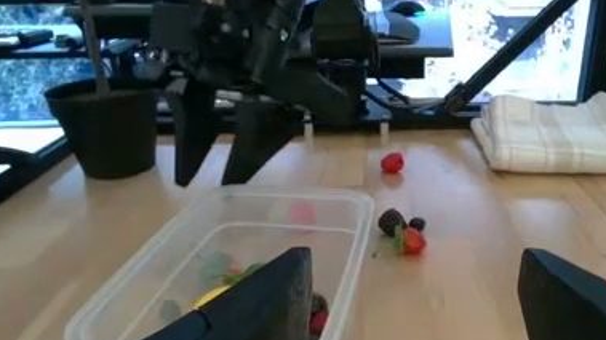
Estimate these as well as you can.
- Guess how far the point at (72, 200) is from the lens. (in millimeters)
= 566
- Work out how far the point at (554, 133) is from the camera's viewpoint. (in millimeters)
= 563
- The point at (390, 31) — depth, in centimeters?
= 100.1
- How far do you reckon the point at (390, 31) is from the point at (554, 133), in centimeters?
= 50.7
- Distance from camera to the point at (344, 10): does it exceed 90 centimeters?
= nope
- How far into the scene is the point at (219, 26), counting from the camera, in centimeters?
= 36.5
